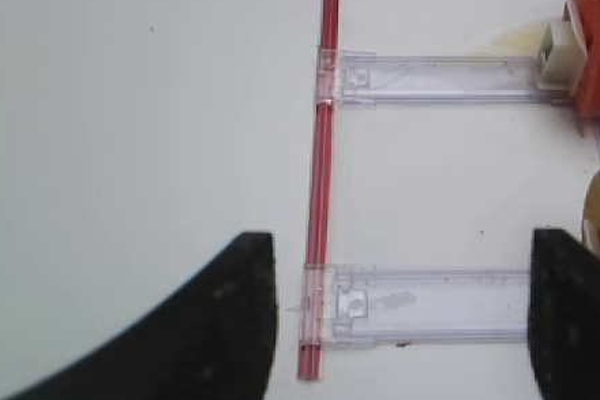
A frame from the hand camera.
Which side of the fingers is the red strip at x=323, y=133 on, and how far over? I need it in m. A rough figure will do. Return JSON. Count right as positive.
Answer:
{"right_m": -0.04}
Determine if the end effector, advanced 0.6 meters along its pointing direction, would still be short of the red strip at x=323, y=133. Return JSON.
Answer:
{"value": false}
